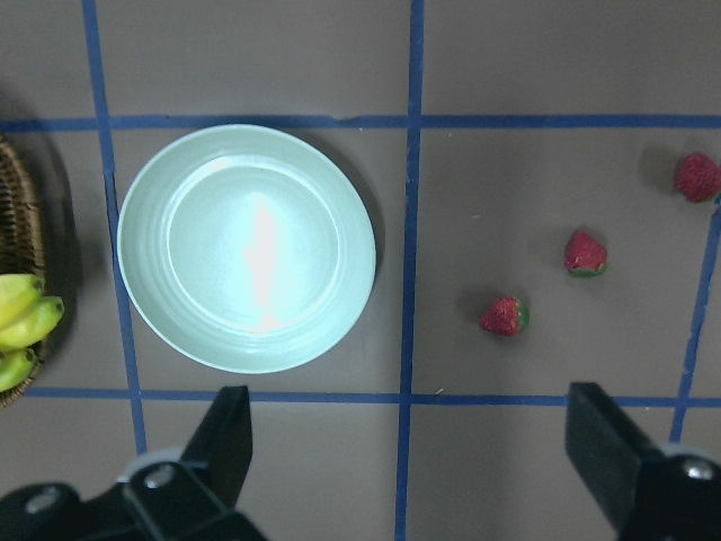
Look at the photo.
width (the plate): 198 mm.
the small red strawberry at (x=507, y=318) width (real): 30 mm.
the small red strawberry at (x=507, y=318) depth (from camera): 412 mm.
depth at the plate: 425 mm.
